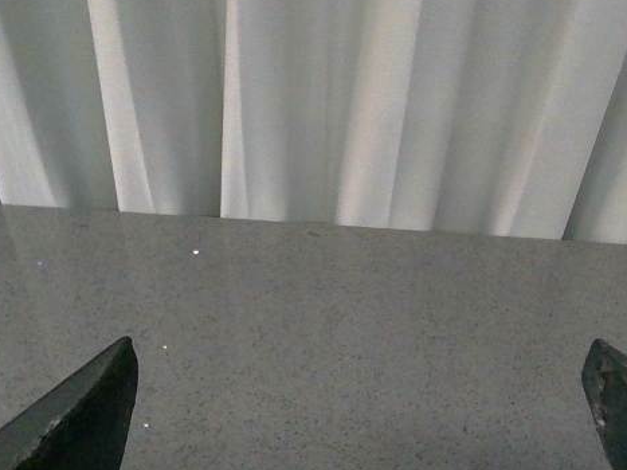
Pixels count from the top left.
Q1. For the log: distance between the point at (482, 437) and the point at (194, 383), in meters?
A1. approximately 0.233 meters

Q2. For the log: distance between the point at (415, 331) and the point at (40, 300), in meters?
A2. approximately 0.371 meters

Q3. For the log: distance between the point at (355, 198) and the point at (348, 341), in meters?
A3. approximately 0.224 meters

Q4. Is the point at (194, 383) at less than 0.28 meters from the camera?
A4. no

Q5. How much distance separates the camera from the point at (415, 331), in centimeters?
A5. approximately 50.9 centimeters

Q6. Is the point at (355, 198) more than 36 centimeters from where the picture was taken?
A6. yes

